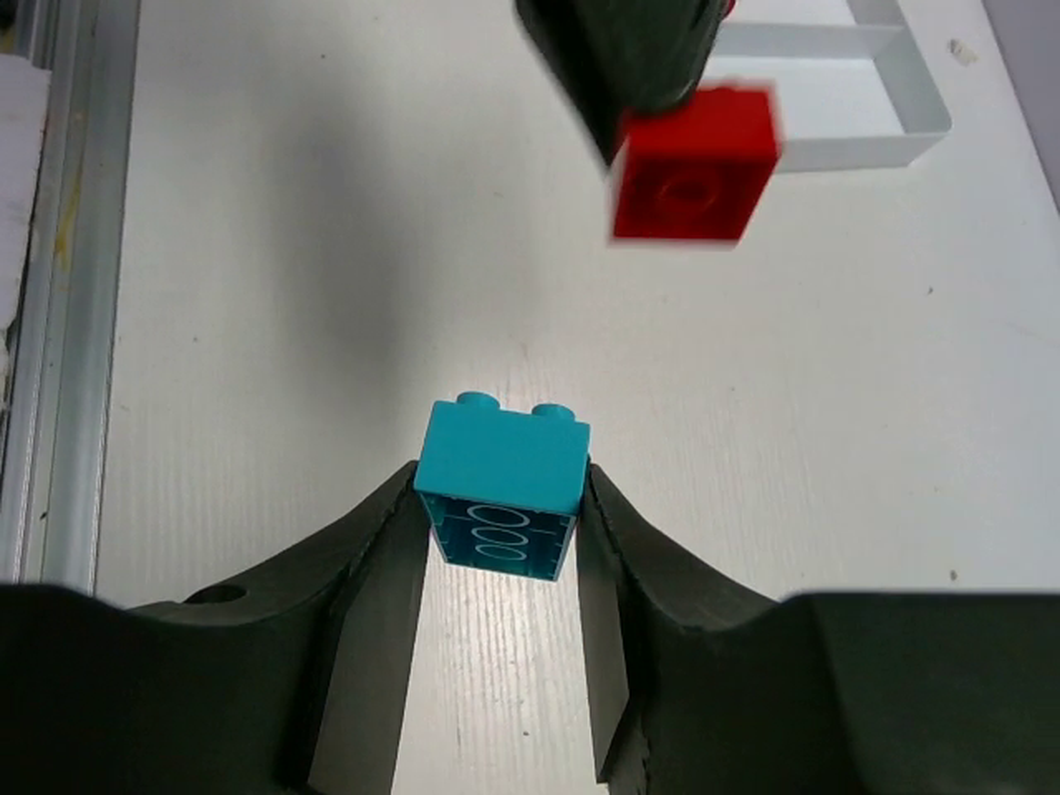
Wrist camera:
How far apart, point to point, are the teal lego near 499,472 and the small red plastic lego brick near 698,164? No need to be exact. Reply in plain English.
The distance from the teal lego near 499,472 to the small red plastic lego brick near 698,164 is 3 inches.
Can the hand, opened 3 inches, get around the small red plastic lego brick near 698,164? (Y/N)
Y
